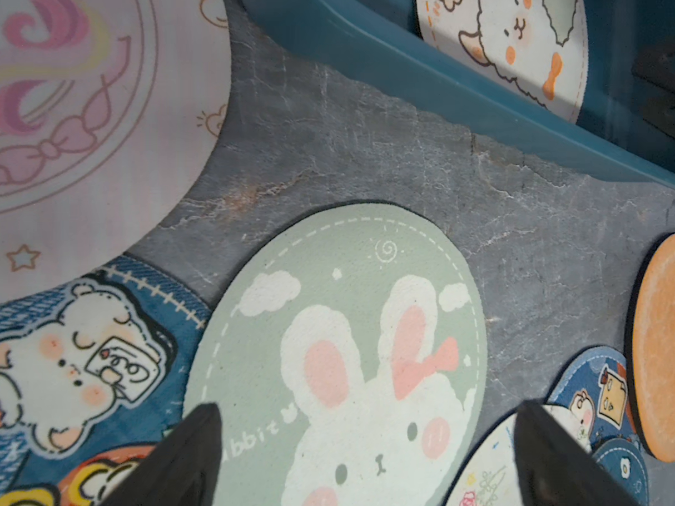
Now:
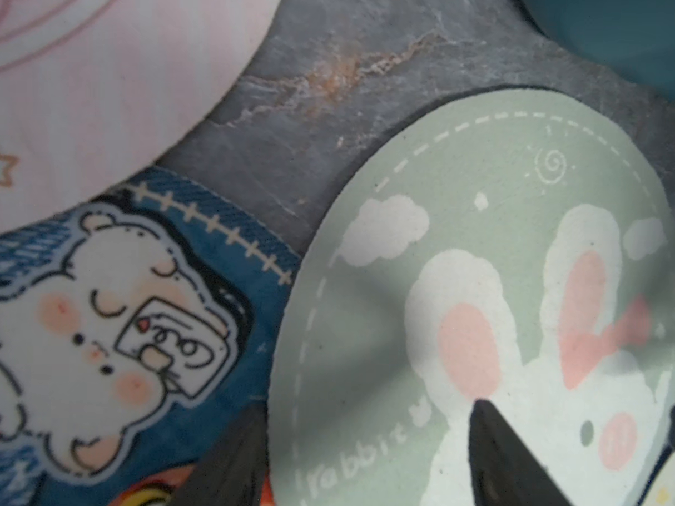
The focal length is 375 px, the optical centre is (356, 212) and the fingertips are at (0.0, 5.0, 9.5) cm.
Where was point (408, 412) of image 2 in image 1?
[280, 413]
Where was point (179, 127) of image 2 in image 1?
[140, 232]
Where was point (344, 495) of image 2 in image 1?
[231, 468]
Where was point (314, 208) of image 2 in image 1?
[224, 279]
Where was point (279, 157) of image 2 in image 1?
[202, 247]
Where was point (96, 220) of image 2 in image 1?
[82, 288]
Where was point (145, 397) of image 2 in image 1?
[101, 401]
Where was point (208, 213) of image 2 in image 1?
[153, 284]
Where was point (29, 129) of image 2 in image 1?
[49, 235]
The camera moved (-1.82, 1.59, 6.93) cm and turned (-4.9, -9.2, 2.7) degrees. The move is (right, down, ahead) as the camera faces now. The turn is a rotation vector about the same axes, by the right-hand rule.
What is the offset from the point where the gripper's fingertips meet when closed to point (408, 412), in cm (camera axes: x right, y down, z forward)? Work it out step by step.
In image 1: (280, 413)
Lens distortion: small
Corrected for the turn = (280, 413) rotated by (4.9, 9.2, -2.7) degrees = (351, 372)
Disparity in x = 351 − 408 = -57 px
Pixels from centre = 351 − 356 = -5 px
Depth = (focal length × move right − pixels from centre × move ahead) / disparity = (375 × (-1.82) − (-5) × 6.93) / (-57) = (-682.5 − (-34.65)) / (-57) = -647.85 / (-57) = 11.4 cm
Right of the camera ≈ 1.6 cm
Down from the camera ≈ 5.7 cm
From the fingertips = (right, down, depth) − fingertips = (1.6, 5.7, 11.4) − (0.0, 5.0, 9.5) = (1.6, 0.7, 1.9) cm
Between the fingers? maybe
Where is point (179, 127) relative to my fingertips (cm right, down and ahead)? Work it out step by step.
In image 1: (140, 232)
Lens distortion: small, but non-square pixels can throw off triangulation
Estimated depth ≈ 8.6 cm
Right of the camera ≈ -4.1 cm
Down from the camera ≈ -1.8 cm
From the fingertips = (right, down, depth) − fingertips = (-4.1, -1.8, 8.6) − (0.0, 5.0, 9.5) = (-4.1, -6.8, -0.9) cm
Between the fingers? no
